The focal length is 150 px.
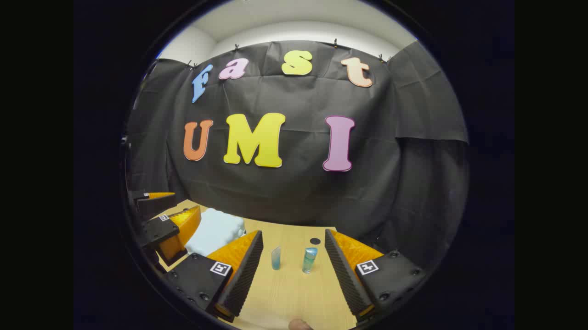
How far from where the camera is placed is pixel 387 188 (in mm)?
792

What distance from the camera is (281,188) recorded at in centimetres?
80.8

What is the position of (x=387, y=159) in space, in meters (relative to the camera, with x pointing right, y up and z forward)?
(0.578, 0.136, 0.767)

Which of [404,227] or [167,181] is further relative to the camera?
[167,181]

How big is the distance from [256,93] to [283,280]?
1.064 metres

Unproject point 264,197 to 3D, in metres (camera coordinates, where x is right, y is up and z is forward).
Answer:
(-0.150, -0.119, 0.850)

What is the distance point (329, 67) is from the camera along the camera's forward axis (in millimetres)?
662

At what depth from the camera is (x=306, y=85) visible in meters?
0.702

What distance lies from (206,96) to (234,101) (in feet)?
0.911

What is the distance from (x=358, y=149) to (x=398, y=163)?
11.81 inches

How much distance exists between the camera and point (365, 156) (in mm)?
764

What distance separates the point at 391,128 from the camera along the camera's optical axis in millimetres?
732

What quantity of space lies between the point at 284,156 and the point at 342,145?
0.313 m

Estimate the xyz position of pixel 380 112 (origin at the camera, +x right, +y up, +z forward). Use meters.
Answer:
(0.542, 0.455, 0.715)

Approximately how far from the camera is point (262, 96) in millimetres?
743

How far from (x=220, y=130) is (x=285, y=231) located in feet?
2.576

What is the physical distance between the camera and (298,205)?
2.773ft

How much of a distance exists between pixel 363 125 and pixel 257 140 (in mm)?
589

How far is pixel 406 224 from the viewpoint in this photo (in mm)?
704

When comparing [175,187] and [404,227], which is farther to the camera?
[175,187]
